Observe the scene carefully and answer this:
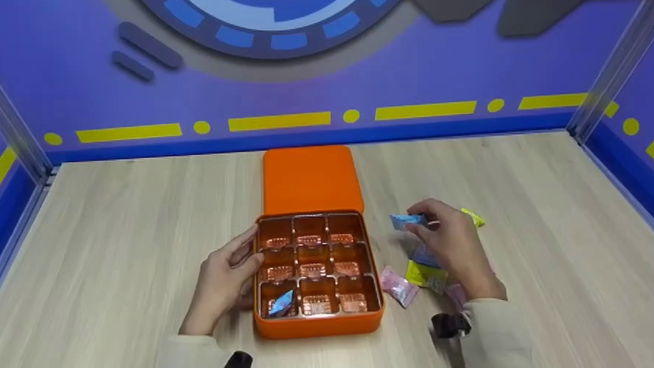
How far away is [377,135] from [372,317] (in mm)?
416

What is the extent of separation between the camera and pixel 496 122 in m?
0.903

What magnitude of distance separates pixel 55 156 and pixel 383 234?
707 millimetres

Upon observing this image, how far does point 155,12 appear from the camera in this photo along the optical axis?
0.604m

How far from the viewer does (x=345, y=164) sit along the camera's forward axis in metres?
0.799

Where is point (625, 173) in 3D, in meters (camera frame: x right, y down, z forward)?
(0.609, -0.024, 0.875)

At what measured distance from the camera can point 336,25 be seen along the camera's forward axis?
2.222ft

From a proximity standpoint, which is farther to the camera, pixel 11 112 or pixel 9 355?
pixel 11 112

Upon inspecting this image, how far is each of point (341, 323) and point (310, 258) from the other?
0.122 m

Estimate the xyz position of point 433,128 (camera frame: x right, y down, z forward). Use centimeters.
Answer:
(23.2, -12.4, 88.0)

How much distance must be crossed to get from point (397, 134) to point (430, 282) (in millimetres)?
352

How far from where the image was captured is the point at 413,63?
2.518ft

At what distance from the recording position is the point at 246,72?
722 mm

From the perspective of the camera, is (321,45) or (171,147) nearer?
(321,45)

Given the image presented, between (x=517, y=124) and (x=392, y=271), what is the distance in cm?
49.7

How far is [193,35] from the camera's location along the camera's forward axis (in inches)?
25.50

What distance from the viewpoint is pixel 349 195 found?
0.753 m

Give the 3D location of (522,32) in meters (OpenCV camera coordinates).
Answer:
(0.363, -0.286, 0.751)

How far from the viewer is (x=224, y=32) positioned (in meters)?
0.651

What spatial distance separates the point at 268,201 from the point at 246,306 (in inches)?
8.05
